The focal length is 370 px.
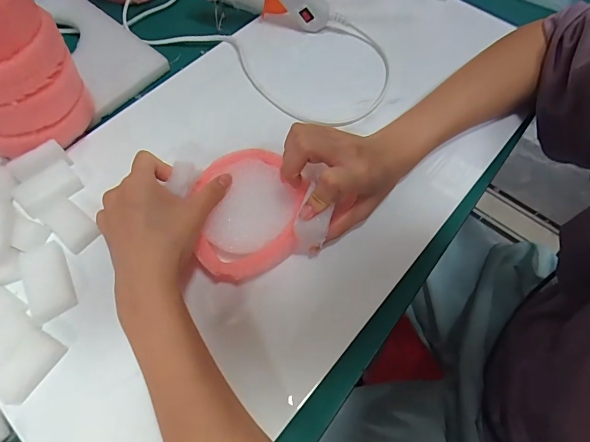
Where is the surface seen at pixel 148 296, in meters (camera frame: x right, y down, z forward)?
(-0.087, 0.045, 0.219)

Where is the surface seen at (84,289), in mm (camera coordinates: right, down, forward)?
(-163, 53, 280)

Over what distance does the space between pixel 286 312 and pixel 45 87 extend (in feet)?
0.836

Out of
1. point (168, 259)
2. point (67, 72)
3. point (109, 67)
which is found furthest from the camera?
point (109, 67)

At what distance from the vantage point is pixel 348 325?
0.282m

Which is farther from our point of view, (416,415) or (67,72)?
(416,415)

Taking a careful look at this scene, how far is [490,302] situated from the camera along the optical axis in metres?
0.478

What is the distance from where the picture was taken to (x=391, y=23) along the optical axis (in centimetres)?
42.6

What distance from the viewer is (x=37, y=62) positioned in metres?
0.266

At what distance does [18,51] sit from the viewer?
25.1cm

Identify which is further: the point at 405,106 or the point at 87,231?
the point at 405,106

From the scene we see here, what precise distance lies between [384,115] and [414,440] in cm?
32.5

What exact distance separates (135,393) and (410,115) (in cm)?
31.0

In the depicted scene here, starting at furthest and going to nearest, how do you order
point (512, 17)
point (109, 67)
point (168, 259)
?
point (512, 17) → point (109, 67) → point (168, 259)

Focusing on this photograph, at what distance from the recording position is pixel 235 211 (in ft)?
0.953

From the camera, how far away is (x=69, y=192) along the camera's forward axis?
0.306 metres

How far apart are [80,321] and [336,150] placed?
0.226m

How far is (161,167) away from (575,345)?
1.109 ft

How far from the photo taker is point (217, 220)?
0.943ft

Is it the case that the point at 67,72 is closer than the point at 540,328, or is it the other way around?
the point at 67,72

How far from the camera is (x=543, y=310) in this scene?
422 mm

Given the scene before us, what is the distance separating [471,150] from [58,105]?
368 mm

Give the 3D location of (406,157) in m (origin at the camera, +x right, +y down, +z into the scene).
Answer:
(0.093, -0.053, 0.317)
